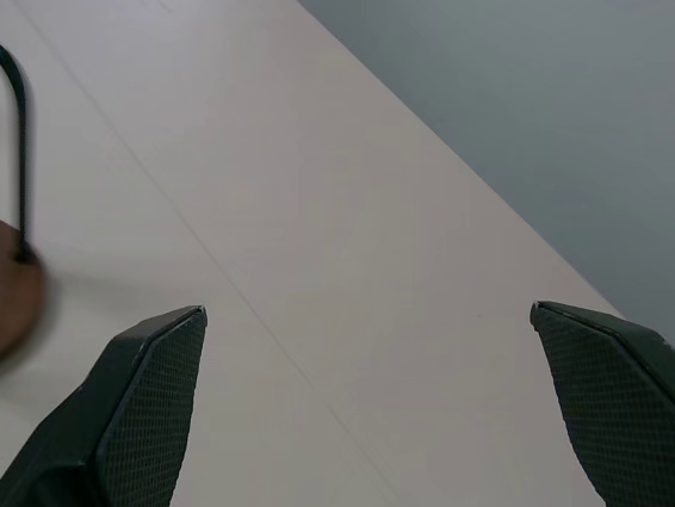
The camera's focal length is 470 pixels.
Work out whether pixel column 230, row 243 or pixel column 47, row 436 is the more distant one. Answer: pixel column 230, row 243
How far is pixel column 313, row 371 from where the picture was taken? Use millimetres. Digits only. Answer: 300
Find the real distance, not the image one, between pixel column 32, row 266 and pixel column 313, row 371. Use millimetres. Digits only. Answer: 176
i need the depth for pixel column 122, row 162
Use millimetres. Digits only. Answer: 339
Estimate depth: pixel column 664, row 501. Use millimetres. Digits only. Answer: 66
